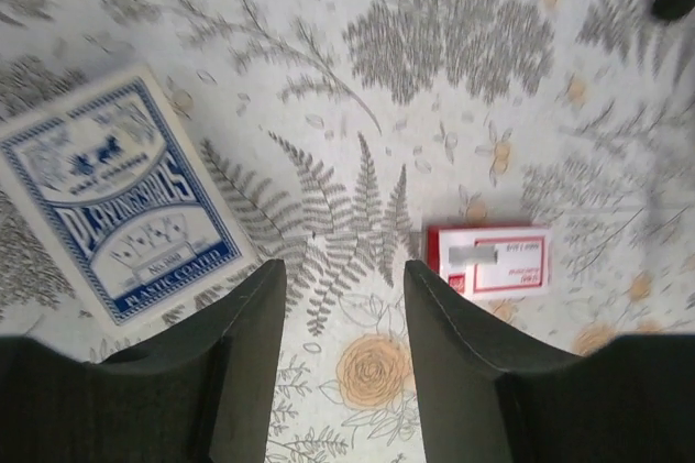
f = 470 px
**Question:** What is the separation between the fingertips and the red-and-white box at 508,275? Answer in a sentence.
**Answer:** The red-and-white box at 508,275 is located 127 millimeters from the end effector's fingertips.

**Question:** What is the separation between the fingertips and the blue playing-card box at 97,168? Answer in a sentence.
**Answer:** The blue playing-card box at 97,168 is located 103 millimeters from the end effector's fingertips.

